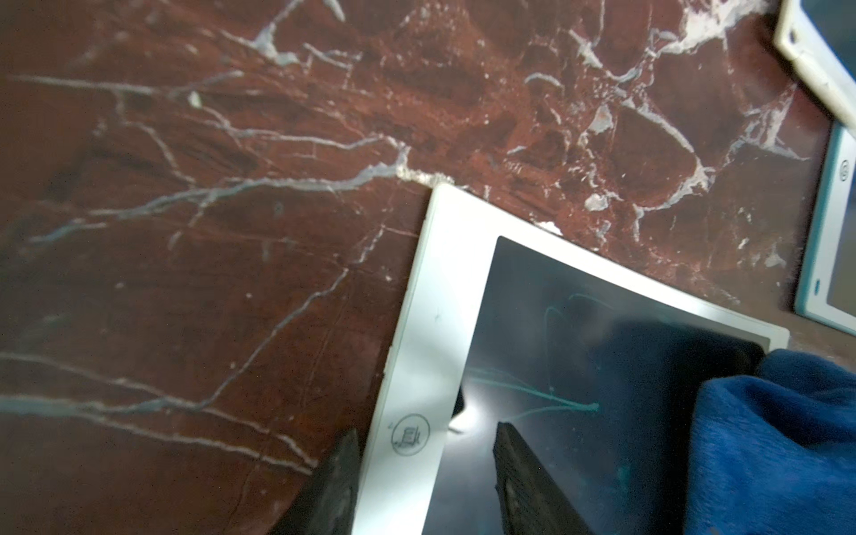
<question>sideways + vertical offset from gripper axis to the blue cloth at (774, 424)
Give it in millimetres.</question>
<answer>148 right; 26 down</answer>
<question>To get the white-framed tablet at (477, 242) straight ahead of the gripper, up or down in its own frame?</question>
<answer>up</answer>
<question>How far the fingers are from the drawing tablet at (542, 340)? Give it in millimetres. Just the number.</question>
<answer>57</answer>
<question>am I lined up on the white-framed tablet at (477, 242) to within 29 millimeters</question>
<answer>No</answer>
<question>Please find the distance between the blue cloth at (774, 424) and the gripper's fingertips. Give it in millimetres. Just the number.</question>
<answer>152</answer>
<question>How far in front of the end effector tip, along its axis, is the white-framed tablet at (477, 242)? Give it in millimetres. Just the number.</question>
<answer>36</answer>
